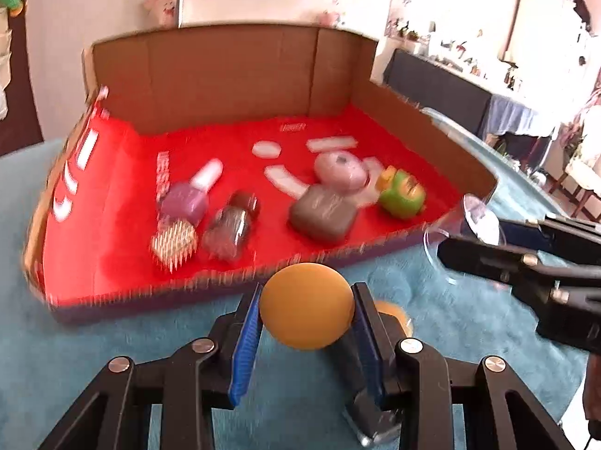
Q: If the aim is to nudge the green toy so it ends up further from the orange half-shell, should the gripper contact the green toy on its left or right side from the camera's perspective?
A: Left
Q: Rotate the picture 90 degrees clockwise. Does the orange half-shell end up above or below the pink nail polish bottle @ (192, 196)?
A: Below
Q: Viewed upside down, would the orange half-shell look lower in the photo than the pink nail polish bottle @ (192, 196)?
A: No
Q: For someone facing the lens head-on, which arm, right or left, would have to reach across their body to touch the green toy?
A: Right
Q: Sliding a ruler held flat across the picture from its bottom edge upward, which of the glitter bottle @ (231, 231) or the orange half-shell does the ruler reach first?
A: The orange half-shell
